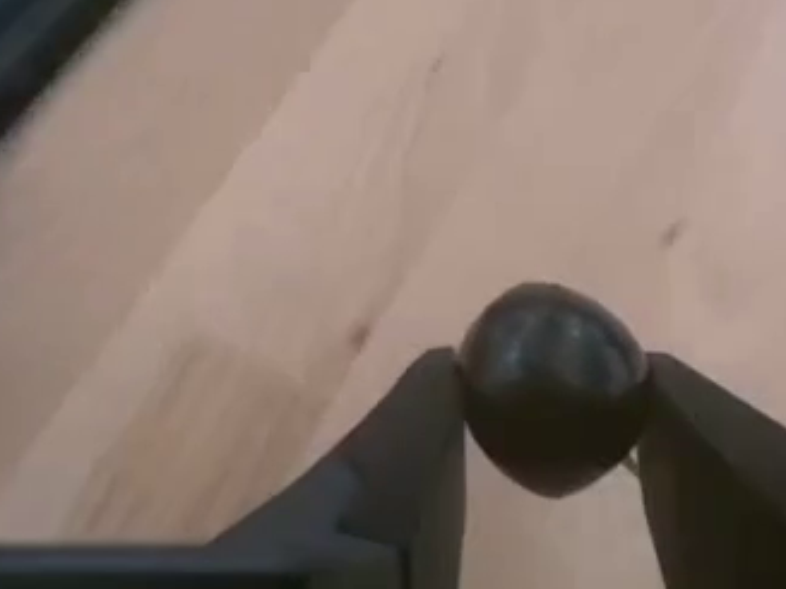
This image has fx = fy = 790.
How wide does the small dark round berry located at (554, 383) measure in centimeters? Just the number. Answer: 2.4
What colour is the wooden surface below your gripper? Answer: Pale pinkish tan
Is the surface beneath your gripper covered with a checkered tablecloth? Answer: No, it's a bare wooden surface with visible grain and a few small knots.
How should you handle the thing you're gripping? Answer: Keep a gentle, steady grip on both sides, since its smooth, rounded surface could slip out.
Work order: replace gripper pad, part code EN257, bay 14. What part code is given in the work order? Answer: EN257
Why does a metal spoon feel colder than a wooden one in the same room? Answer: Metal conducts heat away from your hand faster than wood does, even though both are at the same temperature.
